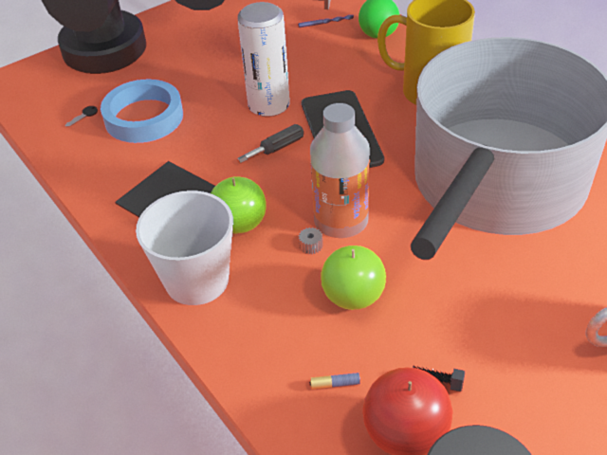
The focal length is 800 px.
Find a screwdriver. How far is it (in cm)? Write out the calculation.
Location: (275, 142)
Opposite edges: (237, 161), (302, 128)
Apparent span = √((302 - 237)² + (161 - 128)²) = 73 px
True span ≈ 9.0 cm
Depth = focal length × true span / apparent span = 800 × 9.0 / 73 = 98.6 cm
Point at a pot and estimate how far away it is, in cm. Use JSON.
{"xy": [511, 116], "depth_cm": 96.0}
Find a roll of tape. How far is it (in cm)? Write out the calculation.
Location: (147, 126)
Opposite edges: (103, 120), (180, 101)
Apparent span = √((180 - 103)² + (120 - 101)²) = 79 px
True span ≈ 9.7 cm
Depth = focal length × true span / apparent span = 800 × 9.7 / 79 = 98.2 cm
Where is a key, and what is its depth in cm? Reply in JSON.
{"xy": [85, 113], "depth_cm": 101.7}
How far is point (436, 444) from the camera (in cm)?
57.0
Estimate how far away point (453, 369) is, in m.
0.70
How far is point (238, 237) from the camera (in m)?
0.85
